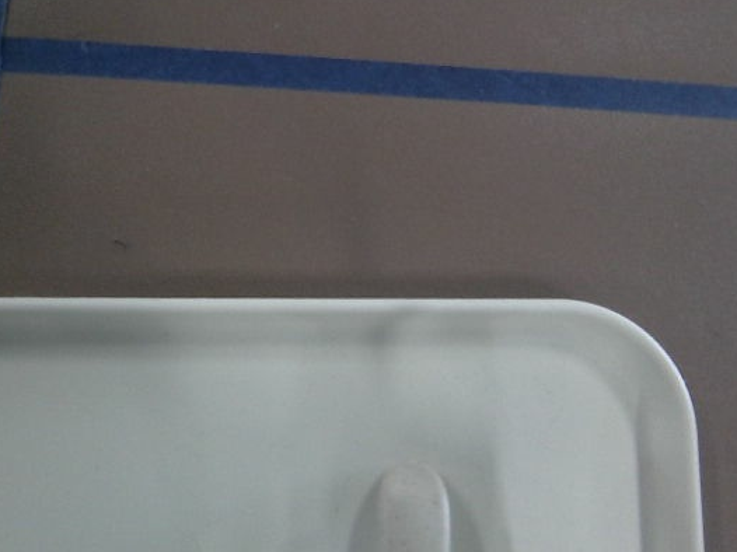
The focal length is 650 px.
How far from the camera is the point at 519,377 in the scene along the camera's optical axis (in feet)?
0.57

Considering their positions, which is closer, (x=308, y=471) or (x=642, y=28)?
(x=308, y=471)

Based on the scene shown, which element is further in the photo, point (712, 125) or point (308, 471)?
point (712, 125)

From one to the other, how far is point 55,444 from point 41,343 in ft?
0.08

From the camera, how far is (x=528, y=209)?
18.1 centimetres

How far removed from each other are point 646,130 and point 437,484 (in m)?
0.12

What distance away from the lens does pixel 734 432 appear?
179 mm

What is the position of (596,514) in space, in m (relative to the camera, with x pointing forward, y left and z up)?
(0.170, -0.059, -0.062)

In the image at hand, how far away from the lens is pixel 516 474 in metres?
0.17

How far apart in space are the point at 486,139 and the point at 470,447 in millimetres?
84

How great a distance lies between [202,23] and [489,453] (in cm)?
13.9

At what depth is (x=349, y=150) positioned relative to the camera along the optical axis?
0.585 ft

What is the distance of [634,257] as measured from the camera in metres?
0.18

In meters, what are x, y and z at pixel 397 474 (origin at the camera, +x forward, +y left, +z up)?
(0.166, -0.007, -0.050)

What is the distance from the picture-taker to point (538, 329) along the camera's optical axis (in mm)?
171

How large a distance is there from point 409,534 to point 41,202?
5.01 inches

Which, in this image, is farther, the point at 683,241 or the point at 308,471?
the point at 683,241

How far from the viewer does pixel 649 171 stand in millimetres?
186

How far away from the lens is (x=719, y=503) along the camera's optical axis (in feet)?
0.58

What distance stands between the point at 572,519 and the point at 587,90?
117mm

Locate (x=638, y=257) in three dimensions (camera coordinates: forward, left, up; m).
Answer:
(0.183, -0.075, 0.005)
